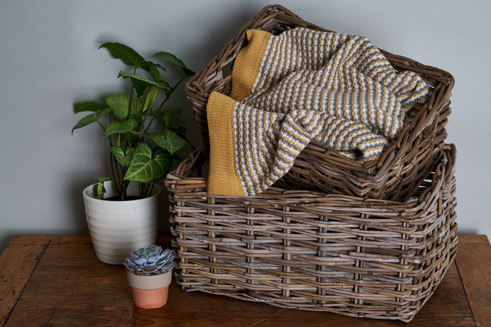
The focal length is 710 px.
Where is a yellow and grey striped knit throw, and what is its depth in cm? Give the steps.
Pixel: (304, 105)
Edge pixels: (210, 140), (411, 72)
Span in the image = √((411 - 210)² + (140 - 72)²) = 212 px
Physical span ≈ 34.8 cm
Depth = focal length × physical span / span in the image = 710 × 34.8 / 212 = 116.5 cm
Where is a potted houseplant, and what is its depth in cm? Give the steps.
Pixel: (132, 154)
Edge pixels: (114, 263), (156, 53)
Span in the image = √((156 - 114)² + (263 - 53)²) = 214 px
Physical span ≈ 40.7 cm
Depth = focal length × physical span / span in the image = 710 × 40.7 / 214 = 135.0 cm
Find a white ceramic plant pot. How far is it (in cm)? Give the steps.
Pixel: (121, 223)
Edge pixels: (92, 239), (158, 200)
Span in the image = √((158 - 92)² + (239 - 200)²) = 77 px
Physical span ≈ 14.3 cm
Depth = focal length × physical span / span in the image = 710 × 14.3 / 77 = 131.9 cm
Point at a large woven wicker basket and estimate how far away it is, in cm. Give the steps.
Pixel: (315, 243)
Edge pixels: (175, 238), (455, 250)
Span in the image = √((455 - 175)² + (250 - 238)²) = 280 px
Physical span ≈ 45.4 cm
Depth = focal length × physical span / span in the image = 710 × 45.4 / 280 = 115.1 cm
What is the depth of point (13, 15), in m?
1.450
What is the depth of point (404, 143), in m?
1.072
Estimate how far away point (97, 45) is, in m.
1.456
